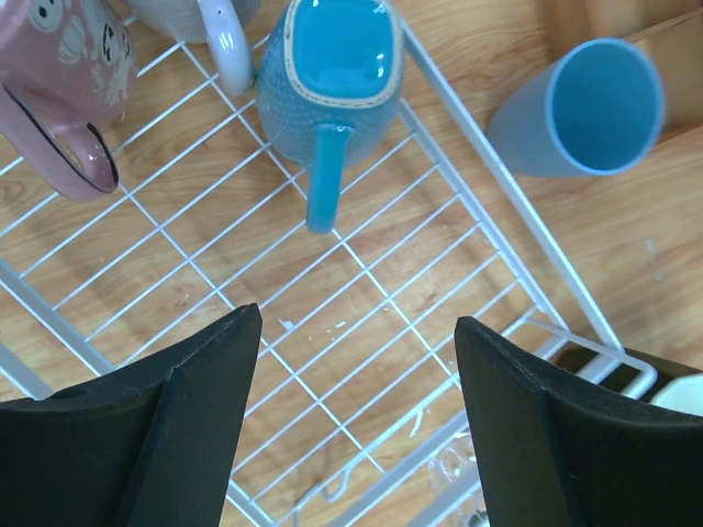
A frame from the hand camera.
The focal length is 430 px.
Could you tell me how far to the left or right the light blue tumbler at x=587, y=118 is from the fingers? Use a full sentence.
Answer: Centering the tool tip on the light blue tumbler at x=587, y=118 calls for a sideways translation of 160 millimetres right.
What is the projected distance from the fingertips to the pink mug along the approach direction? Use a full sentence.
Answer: Depth-wise, along the approach, the pink mug lies in front of the fingers by 100 millimetres.
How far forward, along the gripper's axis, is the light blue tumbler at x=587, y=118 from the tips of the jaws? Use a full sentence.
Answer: Looking down the gripper's axis, the fingertips are behind the light blue tumbler at x=587, y=118 by 199 millimetres.
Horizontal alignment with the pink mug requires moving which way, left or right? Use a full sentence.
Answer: The lateral correction needed for the pink mug is to the left.
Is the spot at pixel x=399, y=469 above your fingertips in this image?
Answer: No.
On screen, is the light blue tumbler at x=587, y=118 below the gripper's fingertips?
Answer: No.
